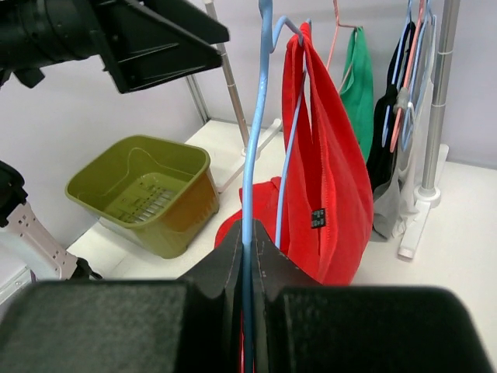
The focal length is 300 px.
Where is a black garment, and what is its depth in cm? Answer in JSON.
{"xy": [380, 165], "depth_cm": 56.6}
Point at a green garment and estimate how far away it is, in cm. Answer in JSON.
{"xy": [356, 93], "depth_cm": 67.5}
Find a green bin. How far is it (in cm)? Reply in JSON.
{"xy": [151, 184], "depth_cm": 97.8}
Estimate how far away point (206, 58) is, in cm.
25.2
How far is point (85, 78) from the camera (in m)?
0.866
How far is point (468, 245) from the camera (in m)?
0.607
